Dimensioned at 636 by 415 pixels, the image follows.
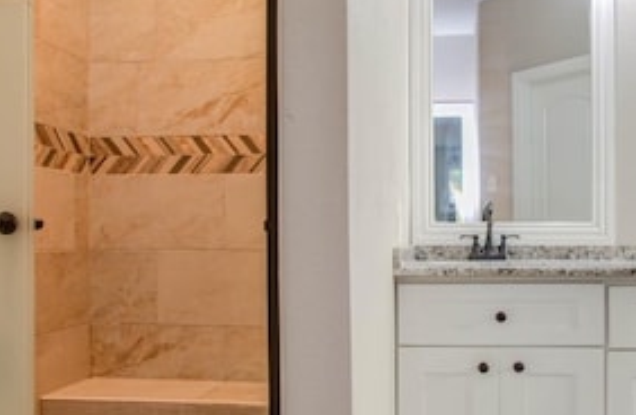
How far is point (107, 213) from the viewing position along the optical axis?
2.67 metres

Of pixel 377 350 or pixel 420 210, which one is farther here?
pixel 420 210

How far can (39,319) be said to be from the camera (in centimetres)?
234

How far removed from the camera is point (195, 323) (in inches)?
101

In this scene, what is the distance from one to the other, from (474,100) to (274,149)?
4.22 ft

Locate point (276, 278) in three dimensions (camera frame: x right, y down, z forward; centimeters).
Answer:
(-7, 13, 108)

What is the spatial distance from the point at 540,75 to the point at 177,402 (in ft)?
5.72

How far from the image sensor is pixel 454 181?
7.11ft

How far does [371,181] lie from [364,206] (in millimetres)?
116

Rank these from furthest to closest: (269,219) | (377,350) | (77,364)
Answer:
1. (77,364)
2. (377,350)
3. (269,219)

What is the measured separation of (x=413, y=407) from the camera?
1706mm

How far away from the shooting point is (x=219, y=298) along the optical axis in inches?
101

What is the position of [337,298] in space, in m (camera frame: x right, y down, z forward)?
(0.04, 0.16, 1.04)

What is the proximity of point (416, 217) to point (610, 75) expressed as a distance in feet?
2.80

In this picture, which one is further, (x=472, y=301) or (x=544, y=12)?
(x=544, y=12)

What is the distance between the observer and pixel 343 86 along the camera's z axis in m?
1.05

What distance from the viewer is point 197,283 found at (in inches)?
102

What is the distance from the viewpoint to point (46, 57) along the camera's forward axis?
2.47 metres

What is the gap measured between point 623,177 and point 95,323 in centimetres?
217

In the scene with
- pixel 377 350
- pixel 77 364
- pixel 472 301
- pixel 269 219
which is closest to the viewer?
pixel 269 219

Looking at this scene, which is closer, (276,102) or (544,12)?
(276,102)

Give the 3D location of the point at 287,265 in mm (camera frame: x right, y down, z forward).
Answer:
(-46, 101, 1055)

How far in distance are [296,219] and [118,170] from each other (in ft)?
5.91
